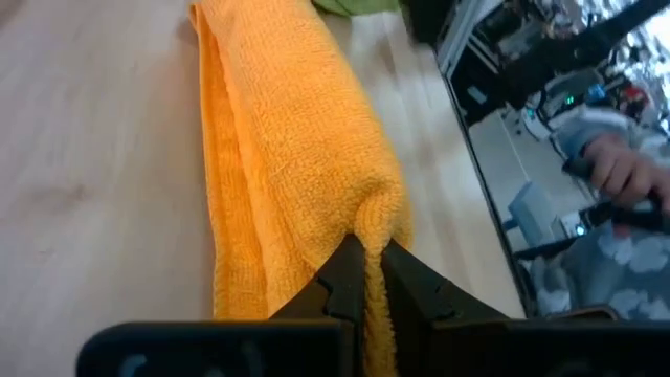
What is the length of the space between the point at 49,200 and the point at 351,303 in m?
0.09

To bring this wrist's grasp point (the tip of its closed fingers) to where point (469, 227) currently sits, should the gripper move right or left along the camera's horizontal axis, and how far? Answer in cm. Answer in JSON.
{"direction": "right", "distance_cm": 9.2}

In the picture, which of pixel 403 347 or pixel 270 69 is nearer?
pixel 403 347

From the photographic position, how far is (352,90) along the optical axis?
0.12 m

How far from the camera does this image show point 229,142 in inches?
5.11

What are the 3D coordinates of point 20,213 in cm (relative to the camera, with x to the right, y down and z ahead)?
(-8.3, 0.6, 8.7)

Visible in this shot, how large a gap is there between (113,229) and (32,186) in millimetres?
23

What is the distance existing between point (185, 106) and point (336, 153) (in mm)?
73

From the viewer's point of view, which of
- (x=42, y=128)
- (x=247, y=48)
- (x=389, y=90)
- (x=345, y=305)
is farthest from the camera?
(x=389, y=90)

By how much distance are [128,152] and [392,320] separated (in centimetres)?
10.0

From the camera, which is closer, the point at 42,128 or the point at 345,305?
the point at 345,305

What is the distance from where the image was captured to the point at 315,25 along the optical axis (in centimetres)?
12.2

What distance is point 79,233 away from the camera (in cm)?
9.4

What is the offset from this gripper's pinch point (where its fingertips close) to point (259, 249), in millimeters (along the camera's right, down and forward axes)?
(-36, 0, 3)

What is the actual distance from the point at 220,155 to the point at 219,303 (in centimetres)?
5.3

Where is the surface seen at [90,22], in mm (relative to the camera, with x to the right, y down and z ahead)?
(-93, -64, 127)

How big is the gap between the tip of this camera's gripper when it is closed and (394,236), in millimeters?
13

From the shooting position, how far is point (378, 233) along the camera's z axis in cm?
9.5

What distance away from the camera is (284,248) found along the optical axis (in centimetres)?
10.4

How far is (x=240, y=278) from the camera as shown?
10.7 cm

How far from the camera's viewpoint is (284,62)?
117 millimetres

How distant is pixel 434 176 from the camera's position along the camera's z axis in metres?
0.26

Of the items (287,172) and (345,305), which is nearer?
(345,305)

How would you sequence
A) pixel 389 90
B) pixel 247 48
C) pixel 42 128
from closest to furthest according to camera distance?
pixel 42 128, pixel 247 48, pixel 389 90

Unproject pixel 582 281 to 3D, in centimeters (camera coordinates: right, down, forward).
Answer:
(50.3, 18.4, 69.0)

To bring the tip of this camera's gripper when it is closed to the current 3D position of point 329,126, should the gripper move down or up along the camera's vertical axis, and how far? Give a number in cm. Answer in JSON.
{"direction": "up", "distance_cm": 4.0}

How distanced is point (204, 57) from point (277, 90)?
56 mm
